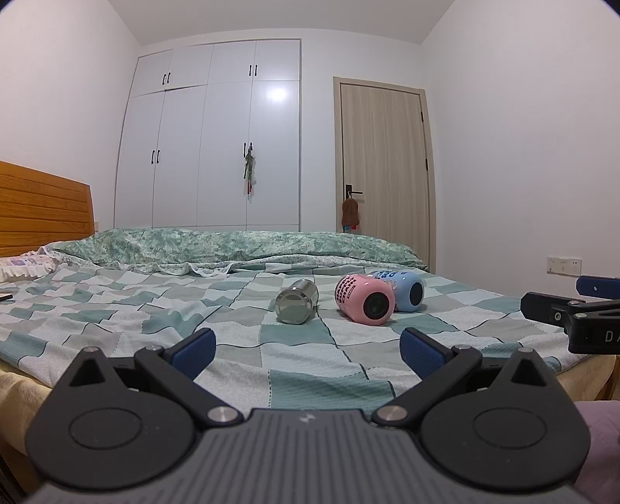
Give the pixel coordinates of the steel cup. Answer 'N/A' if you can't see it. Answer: <297, 301>
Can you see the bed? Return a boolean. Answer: true
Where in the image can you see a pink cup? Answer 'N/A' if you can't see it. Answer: <364, 298>
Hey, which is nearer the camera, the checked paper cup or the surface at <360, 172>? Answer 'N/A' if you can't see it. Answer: N/A
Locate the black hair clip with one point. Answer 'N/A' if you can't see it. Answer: N/A
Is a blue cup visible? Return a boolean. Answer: true
